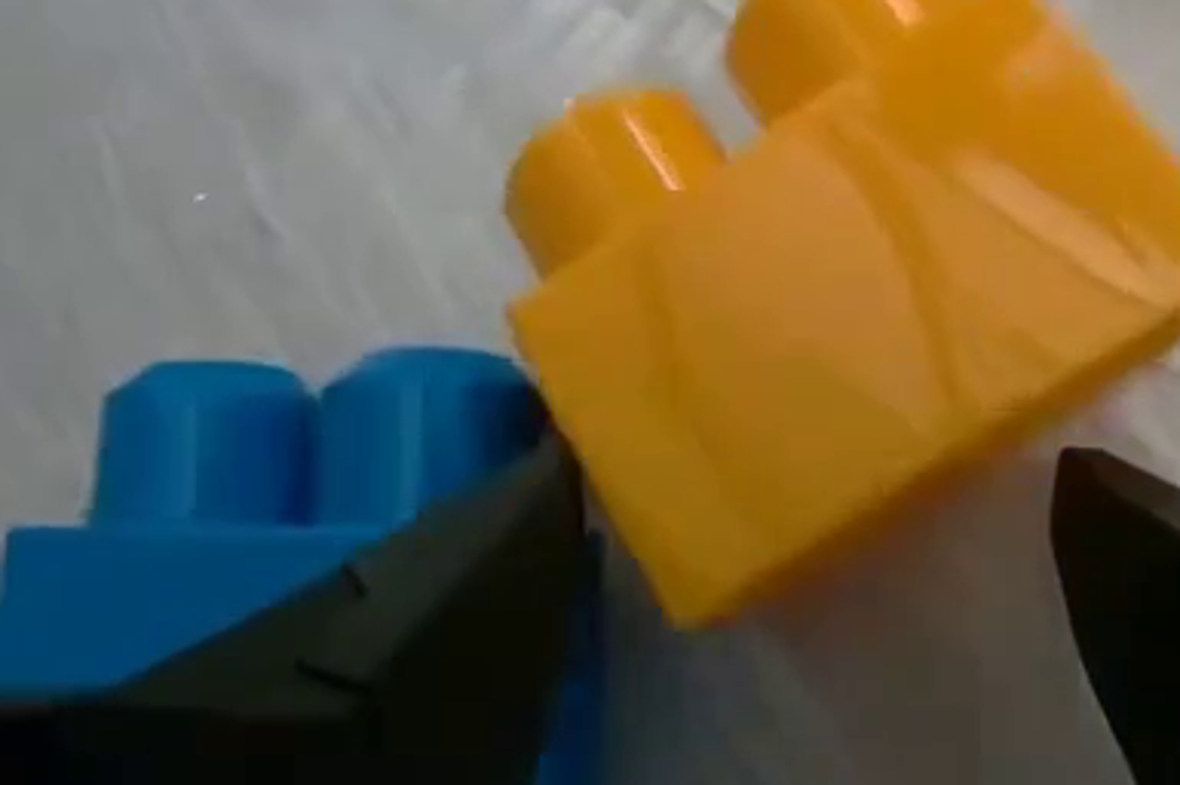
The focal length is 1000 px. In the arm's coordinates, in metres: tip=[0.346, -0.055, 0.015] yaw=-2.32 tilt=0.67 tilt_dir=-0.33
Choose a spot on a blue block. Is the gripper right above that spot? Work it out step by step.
Blue block: at (280, 510)
Where the gripper would land: (829, 486)
Gap right in the picture ≈ -0.060 m
Gap up in the picture ≈ -0.003 m
Picture right, in the arm's axes = (cos(yaw), sin(yaw)) = (cos(-2.32), sin(-2.32)) = (-0.681, -0.732)
Picture up, in the arm's axes = (-sin(yaw), cos(yaw)) = (0.732, -0.681)
Move = gap right × picture right + gap up × picture up = -0.060 × (-0.681, -0.732) + (-0.003) × (0.732, -0.681) = (0.039, 0.046) m
New position = tip + move = (0.346, -0.055) + (0.039, 0.046) = (0.385, -0.009) m
Distance to move = √(0.039² + 0.046²) = 0.060 m
Lined up (within 0.02 m)? 0.060 ≥ 0.02, so no
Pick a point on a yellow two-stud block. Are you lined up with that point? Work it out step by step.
Yellow two-stud block: at (875, 268)
Where the gripper would land: (829, 486)
Gap right in the picture ≈ 0.009 m
Gap up in the picture ≈ 0.019 m
Picture right, in the arm's axes = (cos(yaw), sin(yaw)) = (cos(-2.32), sin(-2.32)) = (-0.681, -0.732)
Picture up, in the arm's axes = (-sin(yaw), cos(yaw)) = (0.732, -0.681)
Move = gap right × picture right + gap up × picture up = 0.009 × (-0.681, -0.732) + 0.019 × (0.732, -0.681) = (0.008, -0.020) m
New position = tip + move = (0.346, -0.055) + (0.008, -0.020) = (0.354, -0.075) m
Distance to move = √(0.008² + (-0.020)²) = 0.022 m
Lined up (within 0.02 m)? 0.022 ≥ 0.02, so no
